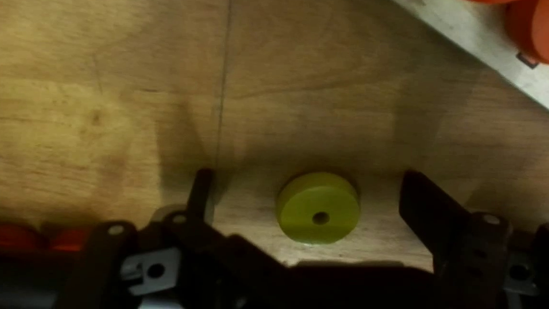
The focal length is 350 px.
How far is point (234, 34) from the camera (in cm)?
12.6
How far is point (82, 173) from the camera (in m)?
0.155
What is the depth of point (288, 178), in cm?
15.8
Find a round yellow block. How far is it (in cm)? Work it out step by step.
Position in the image: (317, 202)
Edges: (276, 209), (359, 206)
Size in the image = sqrt((359 - 276)^2 + (209 - 206)^2) = 83 px
Physical size ≈ 3.6 cm
Depth = focal length * physical size / size in the image = 350 * 3.6 / 83 = 15.2 cm
